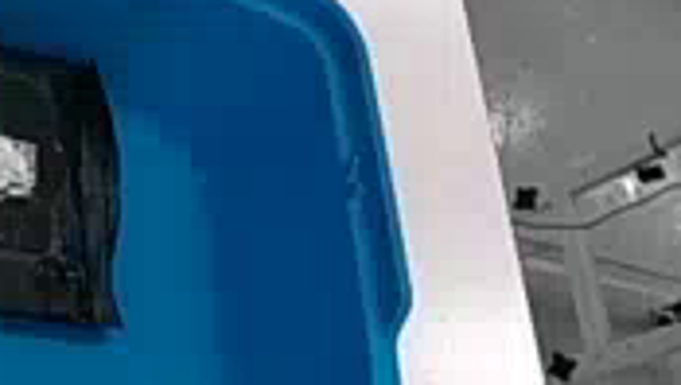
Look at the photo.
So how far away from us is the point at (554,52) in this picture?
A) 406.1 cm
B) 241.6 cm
B
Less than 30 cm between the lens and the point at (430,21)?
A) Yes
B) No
B
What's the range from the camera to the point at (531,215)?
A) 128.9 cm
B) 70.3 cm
A
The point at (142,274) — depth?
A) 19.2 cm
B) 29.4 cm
B
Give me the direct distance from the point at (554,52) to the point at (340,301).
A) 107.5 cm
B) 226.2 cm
B
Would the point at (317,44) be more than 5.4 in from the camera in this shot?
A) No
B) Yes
B
